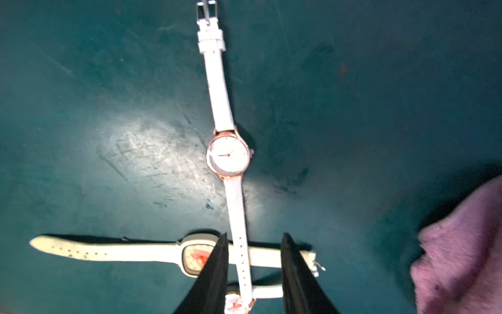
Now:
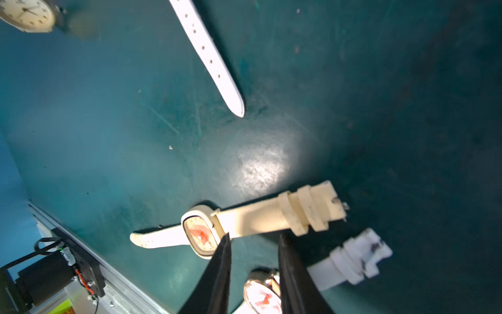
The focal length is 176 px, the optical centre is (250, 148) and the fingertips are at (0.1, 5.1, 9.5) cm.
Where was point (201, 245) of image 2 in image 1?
[196, 266]
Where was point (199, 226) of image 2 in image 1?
[201, 251]
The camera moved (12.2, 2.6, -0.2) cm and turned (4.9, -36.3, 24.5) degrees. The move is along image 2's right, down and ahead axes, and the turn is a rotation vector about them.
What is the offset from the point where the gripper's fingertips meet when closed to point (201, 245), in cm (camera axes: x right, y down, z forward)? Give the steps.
Match in image 1: (196, 266)
Lens distortion: small
Corrected for the turn = (196, 266) rotated by (-4.9, 36.3, -24.5) degrees = (378, 292)
Shift in x = 378 - 201 = 177 px
Pixels from centre = 378 - 250 = 128 px
Depth = (focal length * move right - pixels from centre * move ahead) / shift = (176 * 12.2 - 128 * (-0.2)) / 177 = (2147.2 - (-25.6)) / 177 = 2172.8 / 177 = 12.3 cm
Right of the camera: about -3.4 cm
Down from the camera: about 6.4 cm
From the fingertips = (right, down, depth) - fingertips = (-3.4, 6.4, 12.3) - (0.1, 5.1, 9.5) = (-3.5, 1.3, 2.8) cm
Is that point where the fingertips would close? no
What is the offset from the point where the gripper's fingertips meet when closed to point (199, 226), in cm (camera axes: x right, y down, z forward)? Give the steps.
Match in image 1: (201, 251)
Lens distortion: small
Corrected for the turn = (201, 251) rotated by (-4.9, 36.3, -24.5) degrees = (376, 273)
Shift in x = 376 - 199 = 177 px
Pixels from centre = 376 - 250 = 126 px
Depth = (focal length * move right - pixels from centre * move ahead) / shift = (176 * 12.2 - 126 * (-0.2)) / 177 = (2147.2 - (-25.2)) / 177 = 2172.4 / 177 = 12.3 cm
Right of the camera: about -3.6 cm
Down from the camera: about 5.1 cm
From the fingertips = (right, down, depth) - fingertips = (-3.6, 5.1, 12.3) - (0.1, 5.1, 9.5) = (-3.7, 0.0, 2.8) cm
Is that point where the fingertips would close? no
